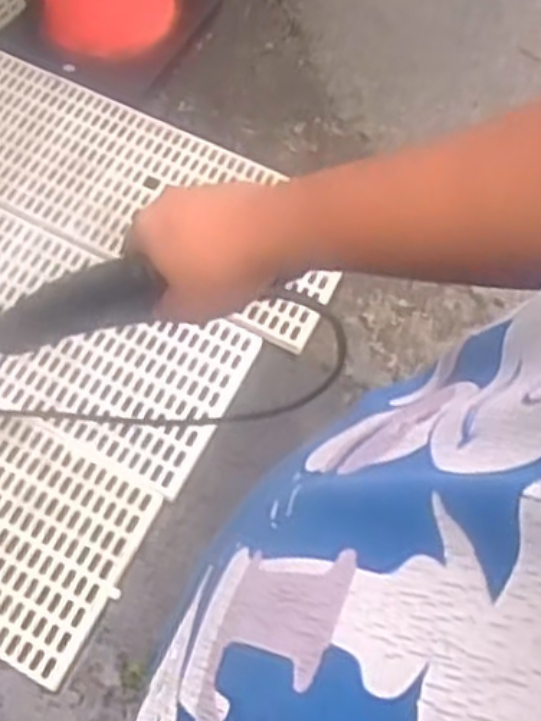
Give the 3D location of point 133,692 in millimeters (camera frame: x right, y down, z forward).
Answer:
(-195, 451, 1383)

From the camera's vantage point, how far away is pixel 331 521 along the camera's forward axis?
313 mm

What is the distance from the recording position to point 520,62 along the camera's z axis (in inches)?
78.79

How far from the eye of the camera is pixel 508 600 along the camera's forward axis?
0.23 m

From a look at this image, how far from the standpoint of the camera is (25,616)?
1396 mm

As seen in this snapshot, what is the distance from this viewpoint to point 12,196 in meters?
1.70

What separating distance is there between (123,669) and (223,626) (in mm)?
1119

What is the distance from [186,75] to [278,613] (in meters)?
1.73

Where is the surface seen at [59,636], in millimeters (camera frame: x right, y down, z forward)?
(-302, 383, 1392)

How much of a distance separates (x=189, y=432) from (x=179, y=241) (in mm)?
964

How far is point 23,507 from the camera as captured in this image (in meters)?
1.46

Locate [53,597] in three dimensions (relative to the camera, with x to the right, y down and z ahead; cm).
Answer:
(-31.6, 33.6, 141.3)

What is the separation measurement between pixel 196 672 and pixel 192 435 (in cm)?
116.2

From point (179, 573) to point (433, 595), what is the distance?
4.105 feet

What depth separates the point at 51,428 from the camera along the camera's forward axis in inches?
59.17

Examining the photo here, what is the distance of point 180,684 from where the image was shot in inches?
14.17

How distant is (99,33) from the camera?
1.81 meters
